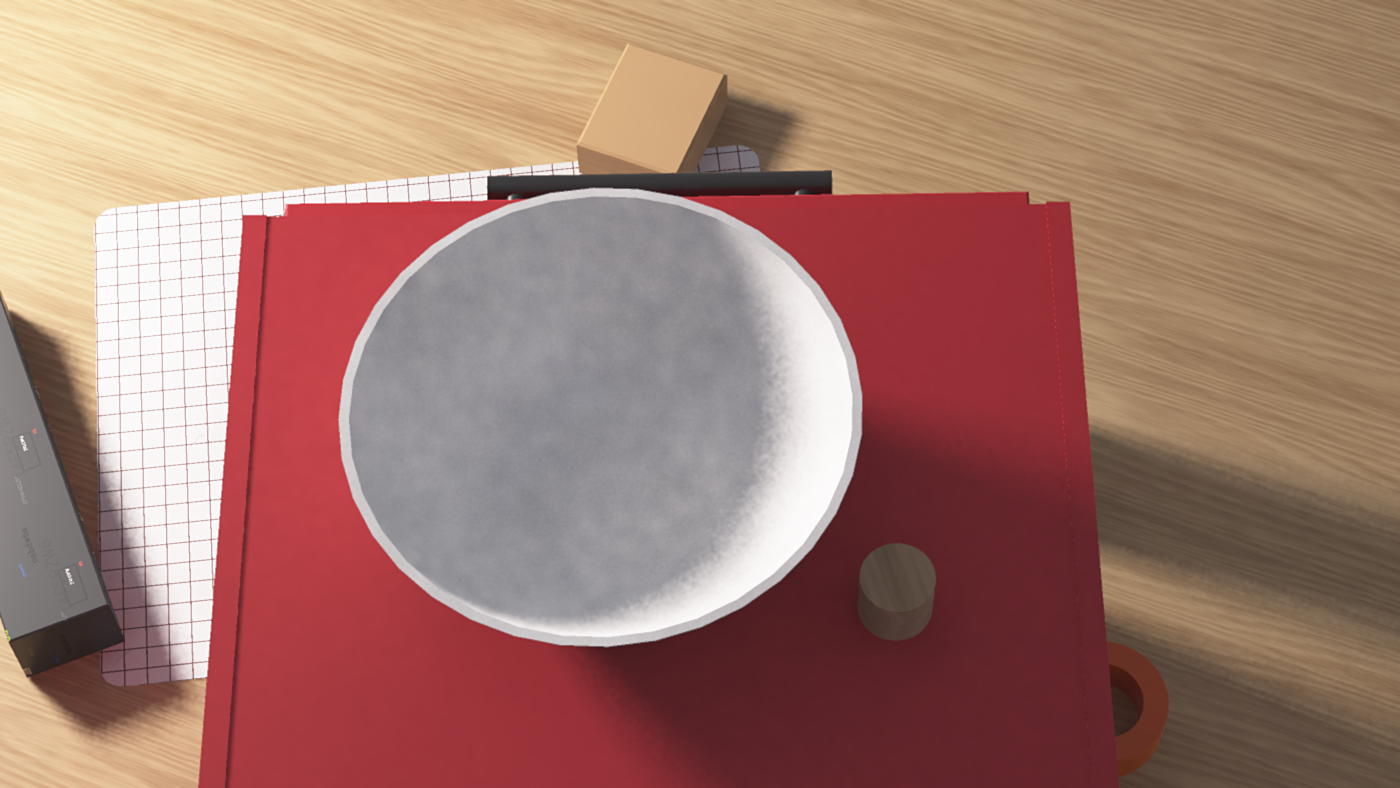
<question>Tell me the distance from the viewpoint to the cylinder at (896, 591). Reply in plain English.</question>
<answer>The cylinder at (896, 591) has a depth from the camera of 0.88 meters.</answer>
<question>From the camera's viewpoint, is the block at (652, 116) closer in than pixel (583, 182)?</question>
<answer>no</answer>
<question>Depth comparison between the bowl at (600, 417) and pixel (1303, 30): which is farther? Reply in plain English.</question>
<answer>Of the bowl at (600, 417) and pixel (1303, 30), the more distant from the viewpoint is pixel (1303, 30).</answer>
